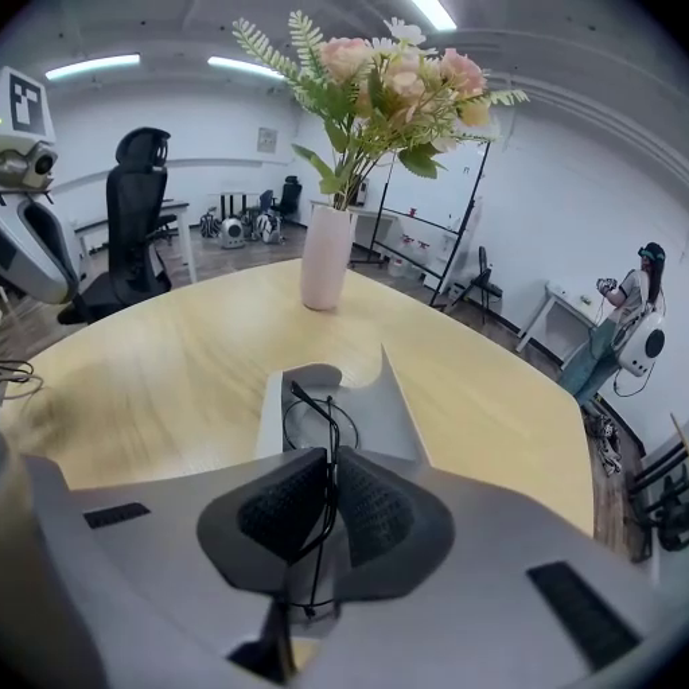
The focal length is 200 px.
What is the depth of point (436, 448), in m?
0.145
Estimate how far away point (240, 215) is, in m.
3.226
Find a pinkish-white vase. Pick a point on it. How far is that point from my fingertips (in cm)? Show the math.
Where the fingertips would meet: pixel (319, 444), depth ≈ 10.7 cm
Pinkish-white vase: pixel (331, 230), depth ≈ 21.2 cm
Ahead = object depth - fingertip depth = 21.2 - 10.7 = 10.5 cm
Right of the fingertips ≈ 0.6 cm
Down from the fingertips ≈ -18.5 cm
Distance = √(ahead² + right² + down²) = √(10.5² + 0.6² + (-18.5)²) = 21.3 cm
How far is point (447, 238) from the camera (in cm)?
224.1
